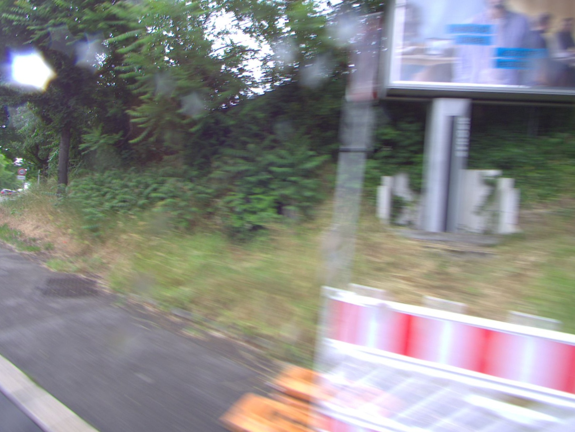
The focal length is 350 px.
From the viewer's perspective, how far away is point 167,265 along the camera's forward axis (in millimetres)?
5252

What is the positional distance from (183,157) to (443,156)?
6.99 meters

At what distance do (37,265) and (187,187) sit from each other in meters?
3.47

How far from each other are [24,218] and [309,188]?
31.4 feet

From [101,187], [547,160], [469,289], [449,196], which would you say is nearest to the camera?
[469,289]

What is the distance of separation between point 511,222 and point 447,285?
6.48ft

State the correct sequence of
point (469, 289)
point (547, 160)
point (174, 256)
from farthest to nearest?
point (547, 160)
point (174, 256)
point (469, 289)

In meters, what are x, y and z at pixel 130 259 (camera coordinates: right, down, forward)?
(-2.70, 0.72, 5.95)

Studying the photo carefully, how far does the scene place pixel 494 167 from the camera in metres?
7.40

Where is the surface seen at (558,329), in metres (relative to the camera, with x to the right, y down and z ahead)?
(2.88, 1.16, 3.93)

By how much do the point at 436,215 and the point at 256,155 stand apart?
4.09 metres

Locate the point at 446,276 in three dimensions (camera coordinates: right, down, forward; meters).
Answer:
(2.41, 0.89, 5.53)

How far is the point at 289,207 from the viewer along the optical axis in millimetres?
7632

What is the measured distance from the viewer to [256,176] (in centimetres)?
796

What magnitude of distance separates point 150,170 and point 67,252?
122 inches

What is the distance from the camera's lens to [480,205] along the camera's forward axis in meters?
7.35

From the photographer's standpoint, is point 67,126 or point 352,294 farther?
point 67,126

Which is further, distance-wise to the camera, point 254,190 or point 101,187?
point 101,187

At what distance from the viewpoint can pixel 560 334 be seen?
3.82m

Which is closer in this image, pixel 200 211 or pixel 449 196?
pixel 449 196

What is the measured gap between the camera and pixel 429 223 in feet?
22.5

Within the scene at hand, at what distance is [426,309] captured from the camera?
4517mm

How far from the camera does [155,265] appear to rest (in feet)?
16.5
